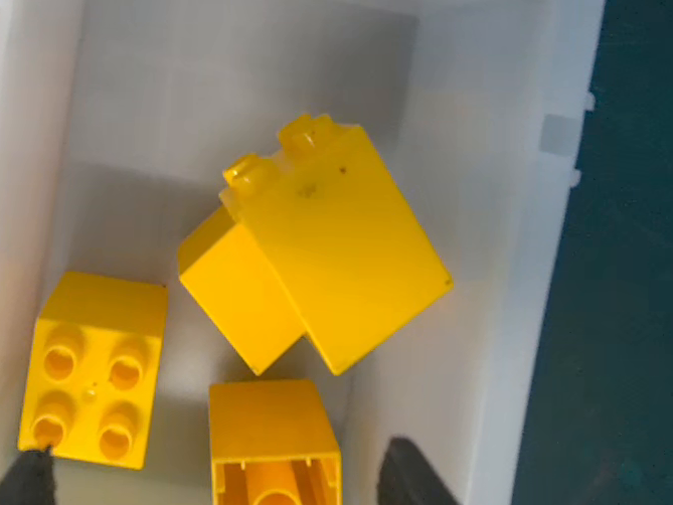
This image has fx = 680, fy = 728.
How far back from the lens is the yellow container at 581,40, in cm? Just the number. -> 13.8
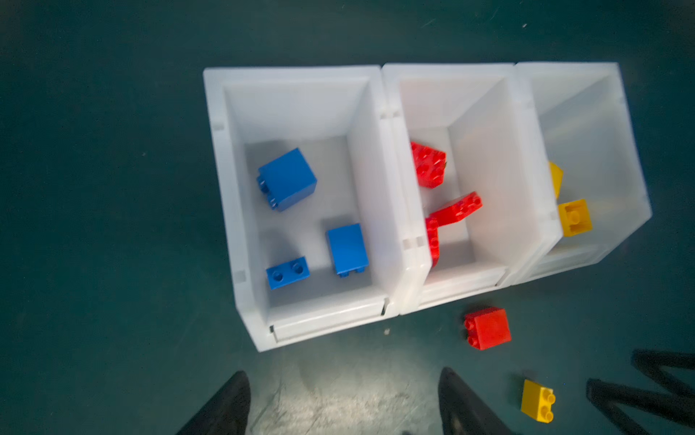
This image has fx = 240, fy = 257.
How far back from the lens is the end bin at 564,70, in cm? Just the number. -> 21.6
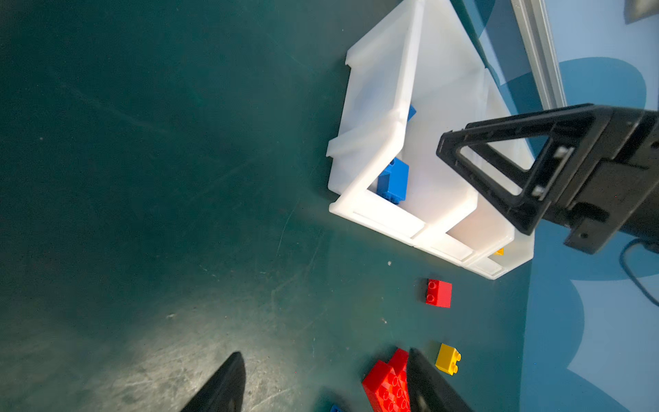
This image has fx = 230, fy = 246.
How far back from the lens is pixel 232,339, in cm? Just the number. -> 16.0
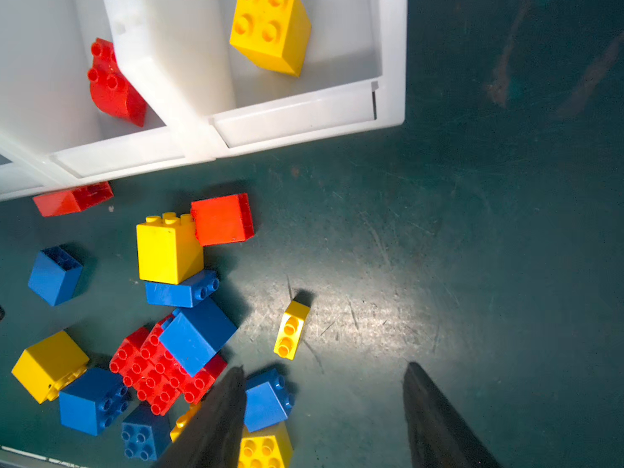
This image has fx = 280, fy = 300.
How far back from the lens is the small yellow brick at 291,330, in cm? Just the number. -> 20.2
